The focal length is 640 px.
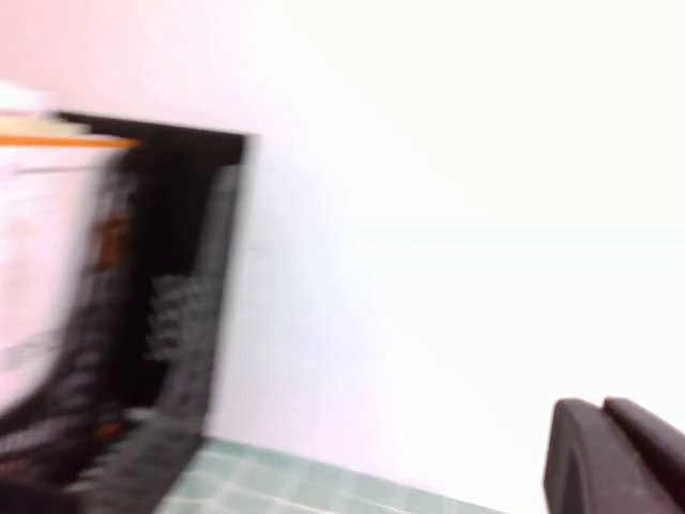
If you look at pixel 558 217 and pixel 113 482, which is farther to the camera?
pixel 558 217

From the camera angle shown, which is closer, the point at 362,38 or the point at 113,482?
the point at 113,482

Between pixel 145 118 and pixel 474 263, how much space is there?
1.062 ft

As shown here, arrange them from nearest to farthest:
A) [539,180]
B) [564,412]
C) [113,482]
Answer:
1. [564,412]
2. [113,482]
3. [539,180]

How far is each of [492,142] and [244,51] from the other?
0.226m

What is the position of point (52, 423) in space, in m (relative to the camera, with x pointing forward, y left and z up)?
(0.503, 0.217, -0.122)

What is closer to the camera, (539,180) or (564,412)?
(564,412)

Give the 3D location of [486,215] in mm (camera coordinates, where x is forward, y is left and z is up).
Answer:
(536, -126, 41)

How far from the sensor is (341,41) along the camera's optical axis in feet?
1.773

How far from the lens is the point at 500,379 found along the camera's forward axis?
0.566 m

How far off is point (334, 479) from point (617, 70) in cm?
41.5

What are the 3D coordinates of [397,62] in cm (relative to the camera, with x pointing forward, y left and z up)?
(53.3, -5.2, 16.7)

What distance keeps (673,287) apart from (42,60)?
58.2 cm

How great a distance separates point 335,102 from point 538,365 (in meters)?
0.284

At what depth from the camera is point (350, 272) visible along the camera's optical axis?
0.572m

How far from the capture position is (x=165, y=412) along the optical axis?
0.492 m

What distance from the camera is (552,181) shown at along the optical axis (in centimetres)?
51.8

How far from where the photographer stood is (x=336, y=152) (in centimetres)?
55.6

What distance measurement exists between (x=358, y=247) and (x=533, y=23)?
226 millimetres

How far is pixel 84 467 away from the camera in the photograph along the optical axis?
1.801ft

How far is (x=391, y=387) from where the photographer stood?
0.587m

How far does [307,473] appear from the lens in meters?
0.591

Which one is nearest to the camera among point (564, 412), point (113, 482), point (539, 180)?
point (564, 412)
